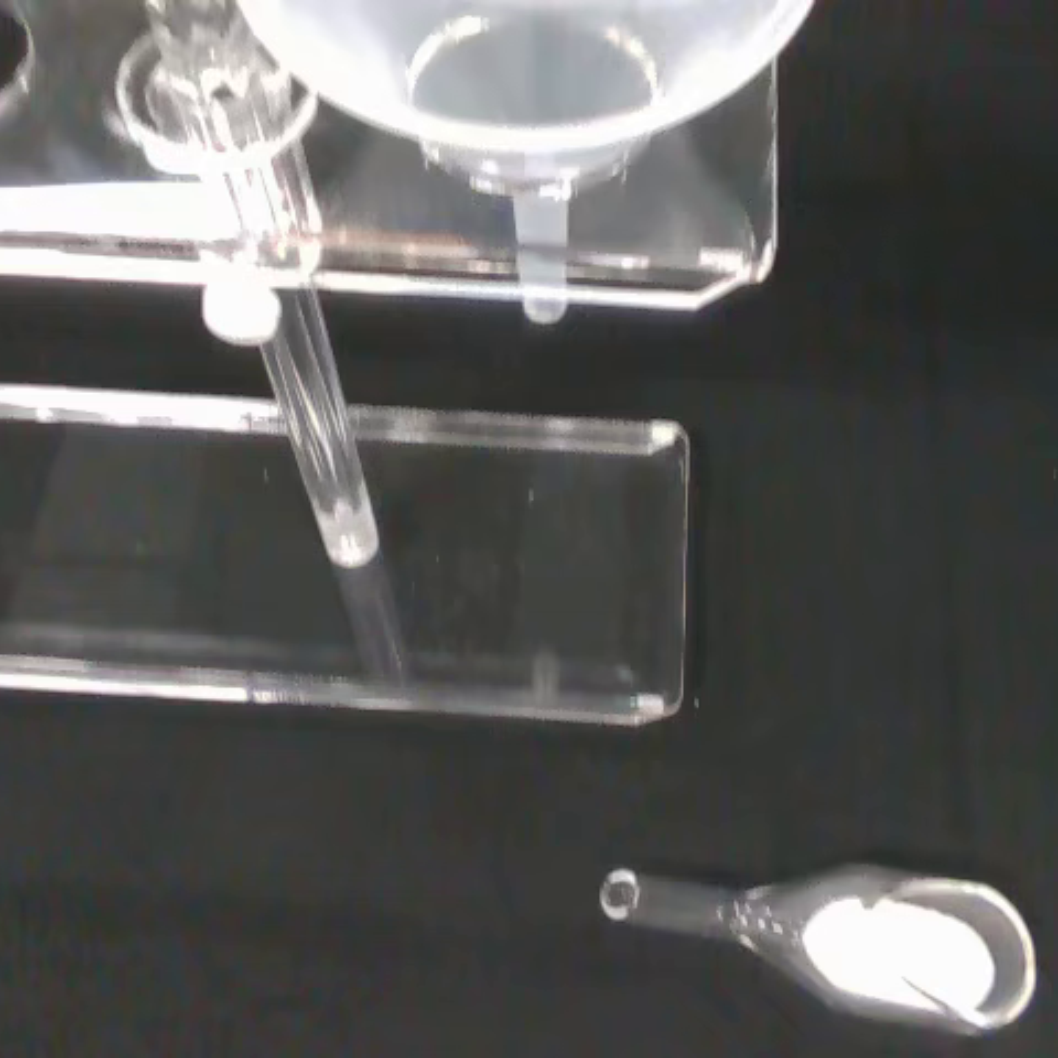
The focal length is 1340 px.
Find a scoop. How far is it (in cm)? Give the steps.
Position in the image: (876, 948)
Edges: (603, 889), (1034, 970)
Apparent size = √((1034 − 603)² + (970 − 889)²) = 439 px
Actual size ≈ 10.7 cm
Depth = focal length × actual size ÷ apparent size = 1340 × 10.7 ÷ 439 = 32.7 cm
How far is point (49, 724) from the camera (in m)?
0.379
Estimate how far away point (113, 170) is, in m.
0.233
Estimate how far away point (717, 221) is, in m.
0.220
